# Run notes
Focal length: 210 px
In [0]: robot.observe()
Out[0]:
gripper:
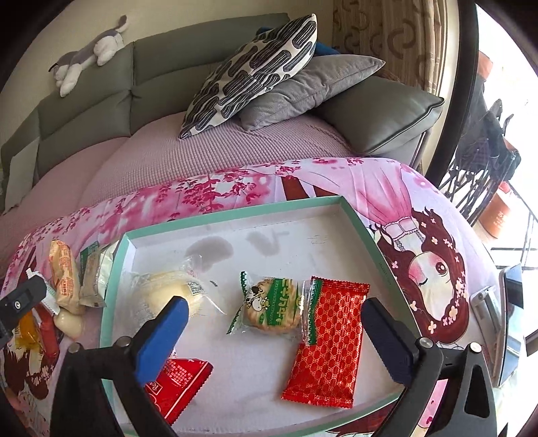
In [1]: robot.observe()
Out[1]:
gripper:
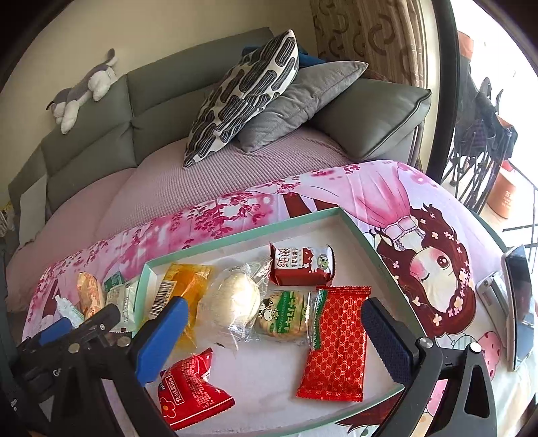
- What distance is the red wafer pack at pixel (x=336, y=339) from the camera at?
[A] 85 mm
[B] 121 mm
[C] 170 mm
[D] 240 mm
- C
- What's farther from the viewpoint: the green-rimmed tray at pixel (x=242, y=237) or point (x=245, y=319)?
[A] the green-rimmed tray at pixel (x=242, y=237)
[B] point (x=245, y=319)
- A
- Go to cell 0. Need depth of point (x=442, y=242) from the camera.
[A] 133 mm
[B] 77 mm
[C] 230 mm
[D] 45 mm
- C
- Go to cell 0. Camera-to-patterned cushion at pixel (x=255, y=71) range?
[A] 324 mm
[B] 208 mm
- A
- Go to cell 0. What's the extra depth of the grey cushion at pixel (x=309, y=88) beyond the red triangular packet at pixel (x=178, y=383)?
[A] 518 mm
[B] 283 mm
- B
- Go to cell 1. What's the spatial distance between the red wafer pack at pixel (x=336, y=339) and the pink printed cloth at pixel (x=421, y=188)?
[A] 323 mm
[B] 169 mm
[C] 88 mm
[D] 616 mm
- A
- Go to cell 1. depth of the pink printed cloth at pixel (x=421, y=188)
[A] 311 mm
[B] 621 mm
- A
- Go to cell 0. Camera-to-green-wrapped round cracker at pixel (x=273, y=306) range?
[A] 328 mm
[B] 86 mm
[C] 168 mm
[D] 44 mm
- C
